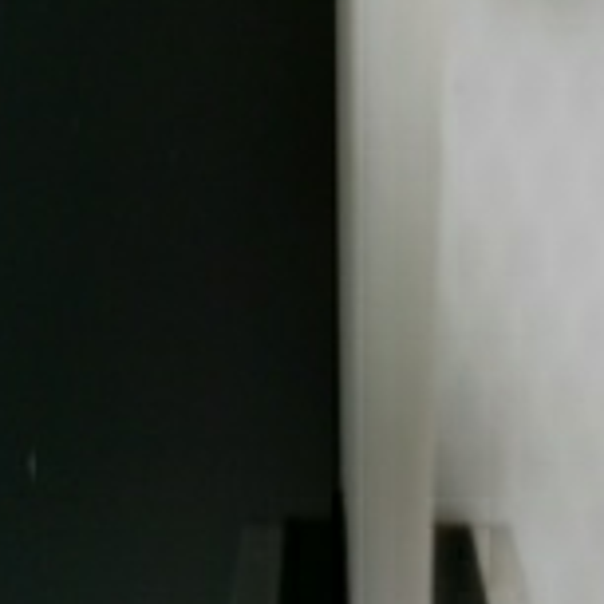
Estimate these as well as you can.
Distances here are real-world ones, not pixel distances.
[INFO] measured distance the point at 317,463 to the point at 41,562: 50 millimeters.
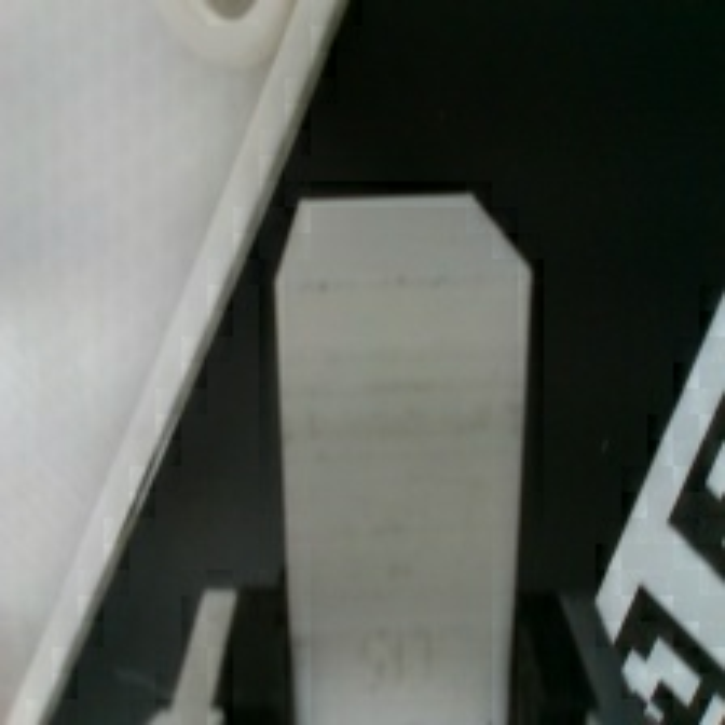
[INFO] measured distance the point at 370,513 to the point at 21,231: 123 millimeters.
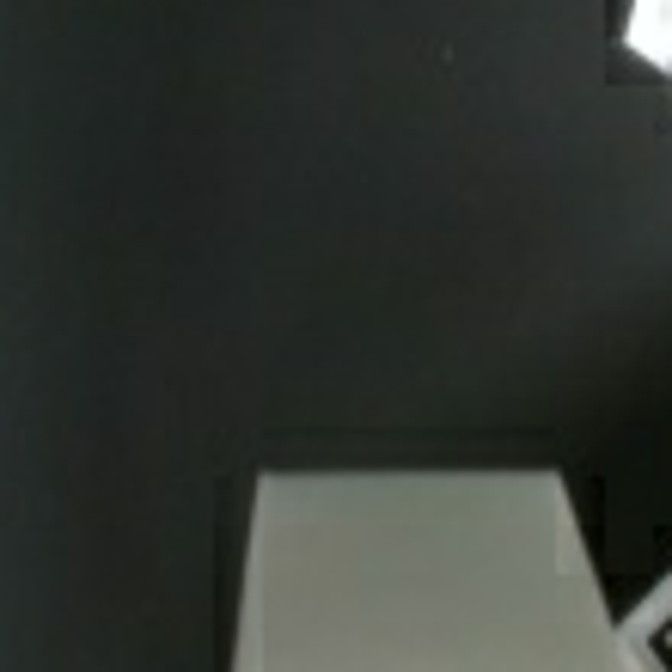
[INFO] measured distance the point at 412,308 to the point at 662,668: 58 millimeters.
